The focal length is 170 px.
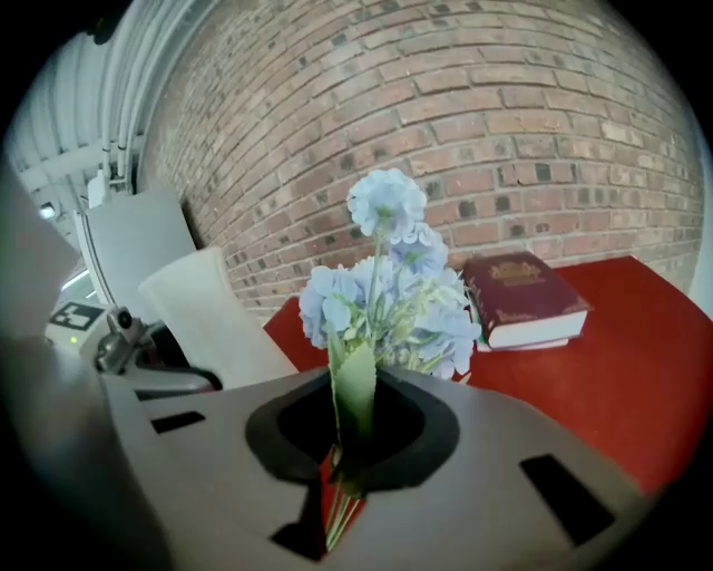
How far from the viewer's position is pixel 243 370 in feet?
0.366

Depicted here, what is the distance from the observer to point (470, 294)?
0.278 meters

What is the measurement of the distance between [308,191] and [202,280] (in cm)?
41.5

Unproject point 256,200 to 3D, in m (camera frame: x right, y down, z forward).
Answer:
(-0.340, -0.290, 0.497)

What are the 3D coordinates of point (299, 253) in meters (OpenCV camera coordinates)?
(-0.188, -0.102, 0.540)

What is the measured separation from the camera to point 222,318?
0.108m

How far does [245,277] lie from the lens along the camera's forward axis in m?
0.723

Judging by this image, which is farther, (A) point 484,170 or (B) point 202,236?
(B) point 202,236

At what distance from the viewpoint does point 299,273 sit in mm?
584

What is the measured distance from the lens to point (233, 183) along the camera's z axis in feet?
1.626

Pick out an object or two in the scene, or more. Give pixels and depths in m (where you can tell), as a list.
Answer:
- blooms (390,294)
- vase (212,318): 0.102 m

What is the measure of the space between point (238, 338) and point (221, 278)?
5.0cm

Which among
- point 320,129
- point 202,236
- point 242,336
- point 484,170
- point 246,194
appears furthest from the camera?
point 202,236

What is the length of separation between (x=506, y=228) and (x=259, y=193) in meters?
0.715

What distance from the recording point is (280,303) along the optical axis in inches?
28.00

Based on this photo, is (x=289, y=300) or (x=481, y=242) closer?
(x=481, y=242)

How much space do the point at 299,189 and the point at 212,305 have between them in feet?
1.440

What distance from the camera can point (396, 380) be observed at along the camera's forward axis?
7.9 centimetres
